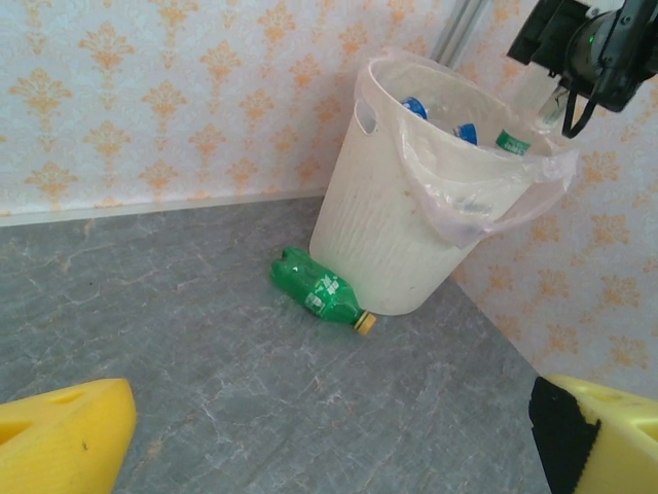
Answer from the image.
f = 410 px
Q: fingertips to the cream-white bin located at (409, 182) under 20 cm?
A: No.
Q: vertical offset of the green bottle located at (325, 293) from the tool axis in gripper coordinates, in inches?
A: Down 9 in.
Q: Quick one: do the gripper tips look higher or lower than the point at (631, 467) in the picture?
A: Higher.
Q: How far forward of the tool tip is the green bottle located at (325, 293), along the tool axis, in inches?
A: 15 in.
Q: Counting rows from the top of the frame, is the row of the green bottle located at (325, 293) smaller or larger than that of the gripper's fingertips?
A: Smaller.
